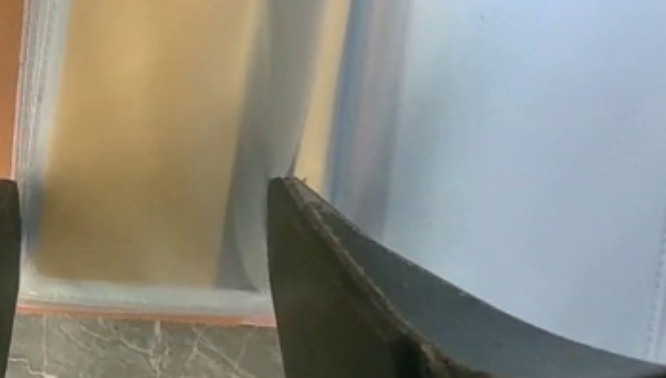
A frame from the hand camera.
61mm: is the surface at column 428, row 279 farther than that from the camera?
Yes
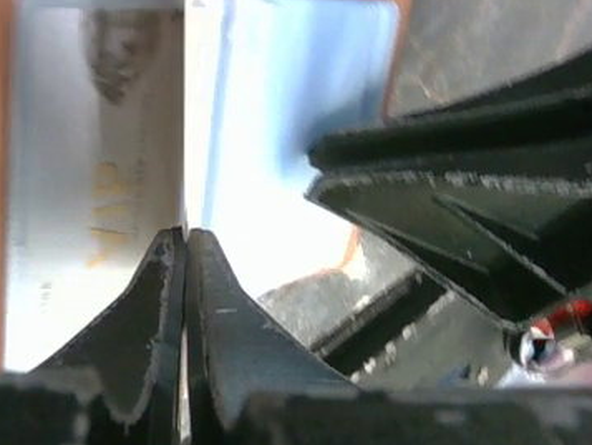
400mm: is the surface at column 413, row 140 farther than that from the camera?
No
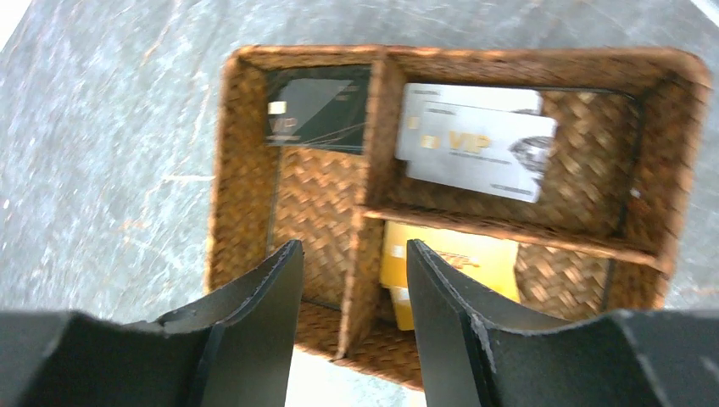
100mm: is the surface at column 376, row 27 farther than that from the camera?
Yes
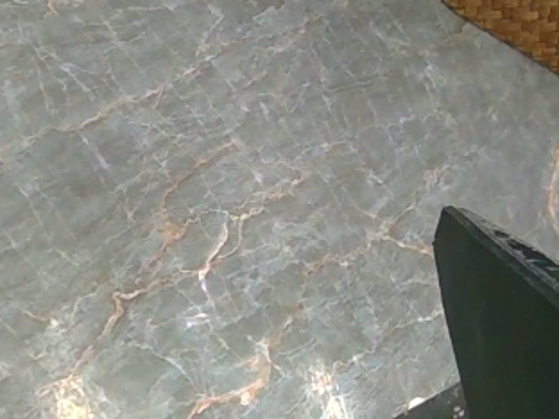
56mm: is the surface at column 468, row 247 farther than that from the camera?
Yes
